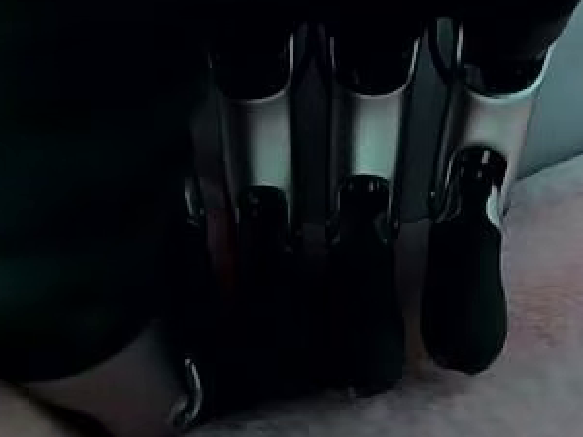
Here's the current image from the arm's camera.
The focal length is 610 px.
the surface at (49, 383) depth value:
7 cm
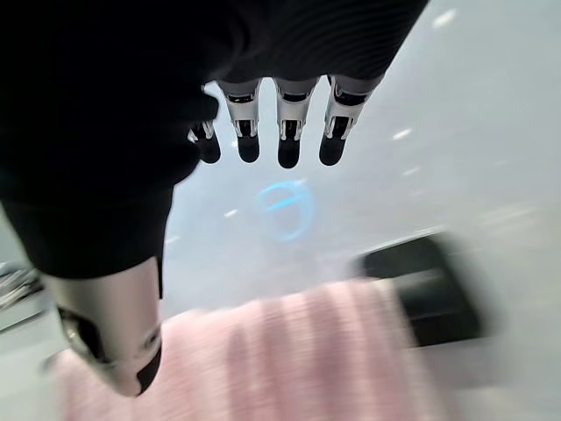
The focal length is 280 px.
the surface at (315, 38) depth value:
7 cm
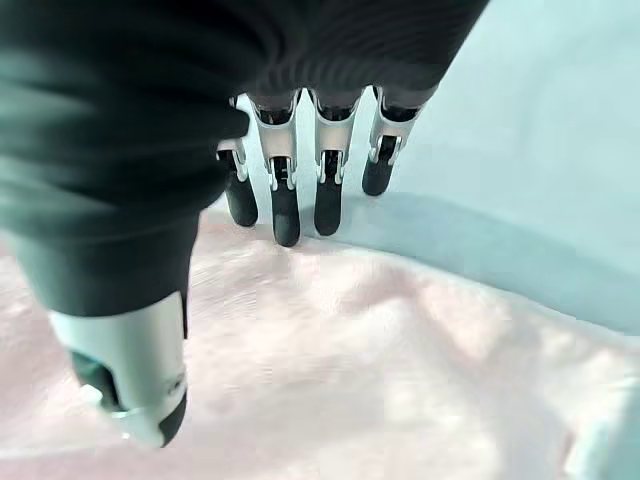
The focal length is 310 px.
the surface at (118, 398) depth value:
7 cm
